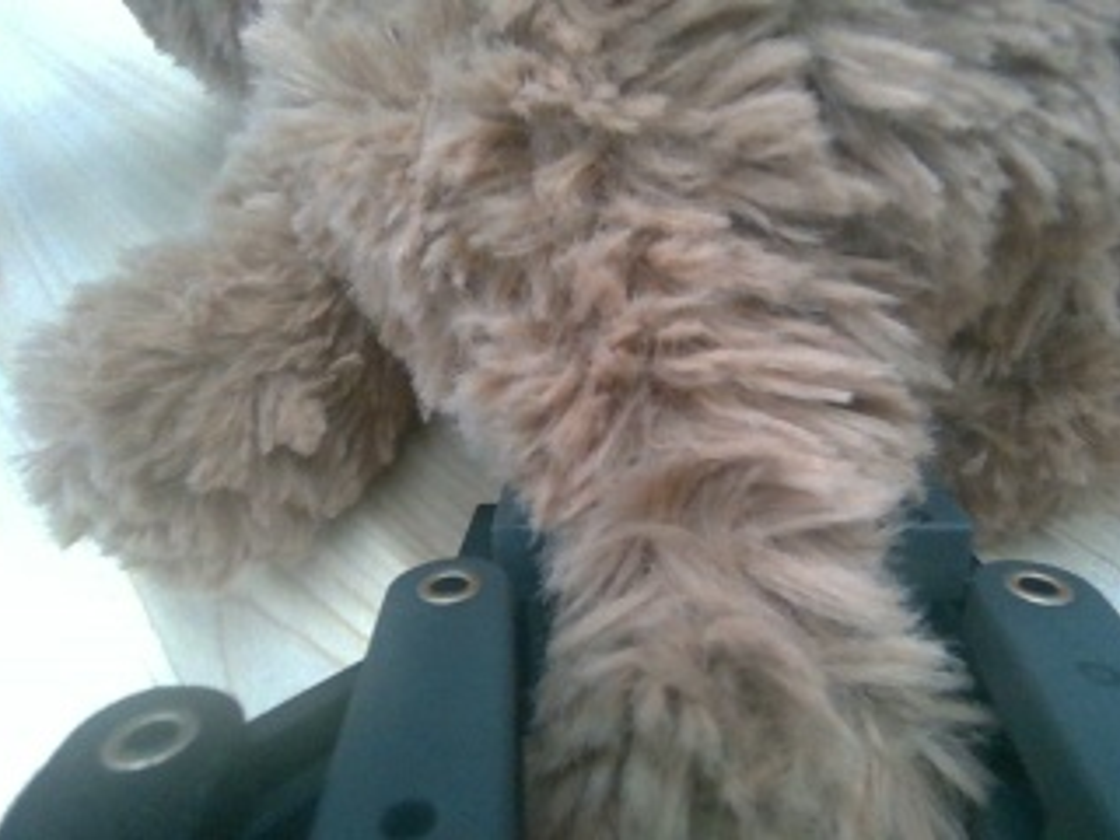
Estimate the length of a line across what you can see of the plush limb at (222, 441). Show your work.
Actual span: about 5.0 cm
Endpoints: (111, 282), (300, 551)
Span in pixels = sqrt((300 - 111)^2 + (551 - 282)^2) = 329 px
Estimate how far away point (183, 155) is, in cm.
22.6
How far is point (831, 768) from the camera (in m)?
0.063
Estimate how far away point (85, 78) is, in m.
0.262
